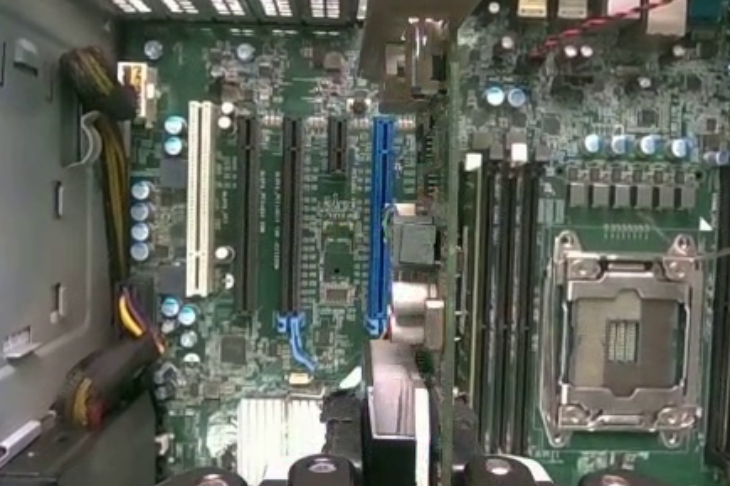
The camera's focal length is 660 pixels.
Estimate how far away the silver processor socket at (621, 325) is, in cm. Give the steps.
True size ~ 8.3 cm
Opposite edges: (619, 431), (624, 255)
Apparent size = sqrt((624 - 619)**2 + (431 - 255)**2) = 176 px
Depth = focal length * true size / apparent size = 660 * 8.3 / 176 = 31.1 cm
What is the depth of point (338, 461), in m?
0.11
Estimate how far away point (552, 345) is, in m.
0.31
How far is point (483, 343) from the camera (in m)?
0.31
